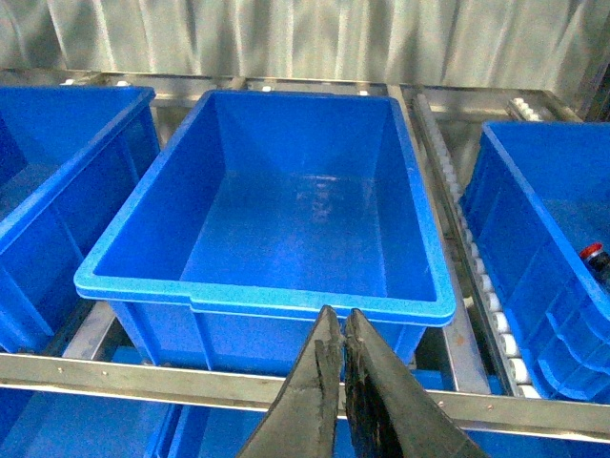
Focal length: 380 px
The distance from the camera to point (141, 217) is 45.4 centimeters.
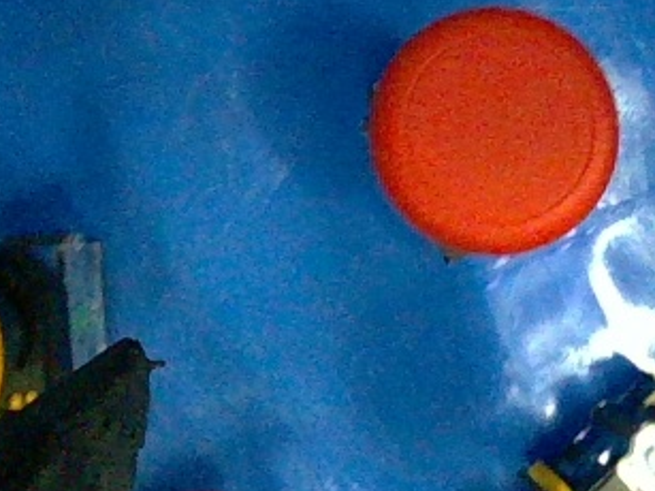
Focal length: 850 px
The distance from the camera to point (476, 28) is 11.9 centimeters.
